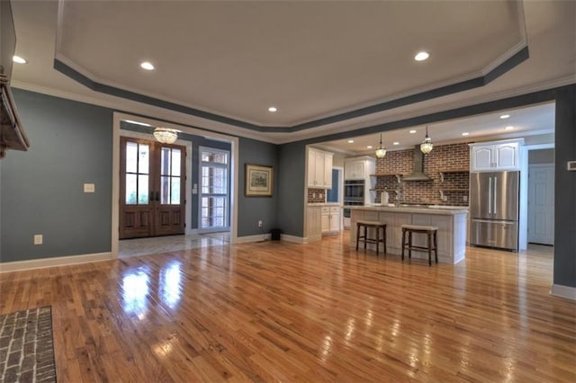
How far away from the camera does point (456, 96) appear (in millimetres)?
3713

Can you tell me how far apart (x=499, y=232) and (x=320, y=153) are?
14.7 feet

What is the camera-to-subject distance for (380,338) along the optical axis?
2.12 meters

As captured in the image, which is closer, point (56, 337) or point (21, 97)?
point (56, 337)

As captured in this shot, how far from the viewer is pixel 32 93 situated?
3711mm

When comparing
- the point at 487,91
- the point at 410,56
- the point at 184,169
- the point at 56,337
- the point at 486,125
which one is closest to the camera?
the point at 56,337

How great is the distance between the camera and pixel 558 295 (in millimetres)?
3127

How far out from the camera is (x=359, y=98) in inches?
172

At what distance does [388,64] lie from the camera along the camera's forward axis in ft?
10.4

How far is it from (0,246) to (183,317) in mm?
3144

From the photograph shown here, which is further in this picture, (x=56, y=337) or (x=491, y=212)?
(x=491, y=212)

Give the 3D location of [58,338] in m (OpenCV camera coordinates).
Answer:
(-1.78, 1.14, 2.03)

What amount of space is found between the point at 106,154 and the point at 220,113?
7.02ft

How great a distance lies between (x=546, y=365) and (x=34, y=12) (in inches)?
186

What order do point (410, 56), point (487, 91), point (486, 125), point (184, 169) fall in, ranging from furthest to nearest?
1. point (184, 169)
2. point (486, 125)
3. point (487, 91)
4. point (410, 56)

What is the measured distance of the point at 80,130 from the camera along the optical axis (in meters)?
4.11

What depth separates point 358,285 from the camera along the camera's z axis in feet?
11.0

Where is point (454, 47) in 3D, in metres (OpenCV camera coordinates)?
(1.77, -1.53, 2.78)

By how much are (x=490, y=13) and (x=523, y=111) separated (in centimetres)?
307

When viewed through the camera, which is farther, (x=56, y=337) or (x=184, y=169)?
(x=184, y=169)

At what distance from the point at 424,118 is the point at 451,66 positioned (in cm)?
132

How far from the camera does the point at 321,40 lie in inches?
106

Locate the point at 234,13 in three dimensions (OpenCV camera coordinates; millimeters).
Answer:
(-471, -1564, 2312)
